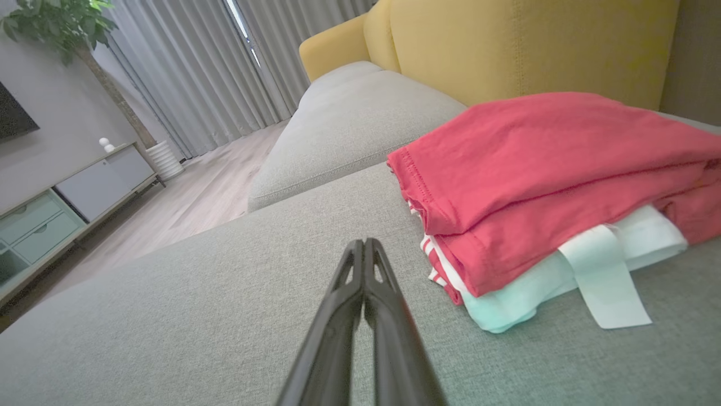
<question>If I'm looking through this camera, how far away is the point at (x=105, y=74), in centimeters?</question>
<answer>roughly 252.4cm</answer>
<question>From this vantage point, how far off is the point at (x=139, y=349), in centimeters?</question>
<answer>roughly 23.6cm</answer>
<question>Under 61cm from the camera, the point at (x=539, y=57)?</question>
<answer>yes</answer>
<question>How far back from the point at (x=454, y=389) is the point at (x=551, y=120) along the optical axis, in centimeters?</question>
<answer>roughly 5.1cm</answer>
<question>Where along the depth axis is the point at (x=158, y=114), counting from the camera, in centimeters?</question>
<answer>roughly 333.6cm</answer>
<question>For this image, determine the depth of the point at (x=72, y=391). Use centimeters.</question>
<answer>roughly 22.6cm</answer>
